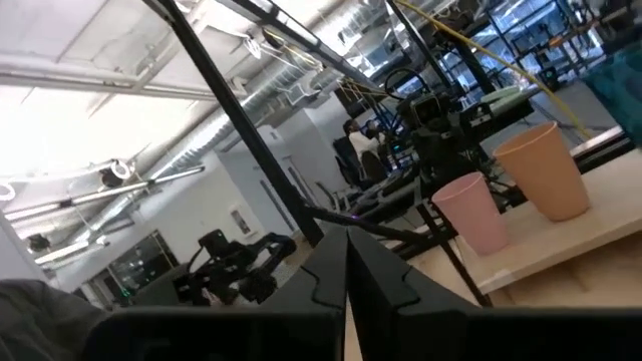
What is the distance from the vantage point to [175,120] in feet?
14.90

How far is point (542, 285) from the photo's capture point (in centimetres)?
42.4

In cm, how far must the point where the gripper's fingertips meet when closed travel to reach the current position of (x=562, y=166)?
44.4

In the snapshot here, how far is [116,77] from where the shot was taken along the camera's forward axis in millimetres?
3151

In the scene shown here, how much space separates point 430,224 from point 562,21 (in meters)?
5.65

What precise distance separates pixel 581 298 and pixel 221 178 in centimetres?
473.6

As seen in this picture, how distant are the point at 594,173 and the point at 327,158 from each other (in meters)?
4.32

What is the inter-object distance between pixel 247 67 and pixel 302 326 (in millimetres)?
5035

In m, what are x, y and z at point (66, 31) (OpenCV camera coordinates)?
(-2.073, -1.249, 2.643)

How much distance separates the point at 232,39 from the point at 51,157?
247.0 cm

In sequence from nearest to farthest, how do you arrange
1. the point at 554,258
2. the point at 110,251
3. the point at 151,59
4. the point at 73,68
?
the point at 554,258
the point at 73,68
the point at 151,59
the point at 110,251

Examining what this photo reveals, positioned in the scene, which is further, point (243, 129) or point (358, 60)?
point (358, 60)

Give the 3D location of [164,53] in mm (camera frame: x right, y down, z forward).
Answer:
(-1541, -1290, 3204)

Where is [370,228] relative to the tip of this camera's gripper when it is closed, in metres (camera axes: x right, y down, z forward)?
(0.114, 0.089, 0.683)

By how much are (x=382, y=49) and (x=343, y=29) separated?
2.395ft

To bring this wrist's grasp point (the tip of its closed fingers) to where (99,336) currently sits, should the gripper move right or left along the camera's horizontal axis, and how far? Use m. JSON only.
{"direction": "left", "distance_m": 0.035}

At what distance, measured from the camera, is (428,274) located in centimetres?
64.4

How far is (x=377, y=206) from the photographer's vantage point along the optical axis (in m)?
1.21

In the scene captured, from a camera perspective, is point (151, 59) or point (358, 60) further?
point (358, 60)

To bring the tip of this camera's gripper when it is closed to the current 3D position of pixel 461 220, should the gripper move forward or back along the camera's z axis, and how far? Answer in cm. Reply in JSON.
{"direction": "forward", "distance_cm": 36.8}

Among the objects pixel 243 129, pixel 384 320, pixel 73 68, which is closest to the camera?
pixel 384 320

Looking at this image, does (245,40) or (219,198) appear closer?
(245,40)

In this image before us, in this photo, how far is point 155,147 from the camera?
4784mm

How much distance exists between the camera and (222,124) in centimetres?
474.2

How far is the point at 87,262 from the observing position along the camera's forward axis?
14.904ft

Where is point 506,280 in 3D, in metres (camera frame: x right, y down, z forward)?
(0.239, 0.124, 0.413)

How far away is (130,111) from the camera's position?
3854mm
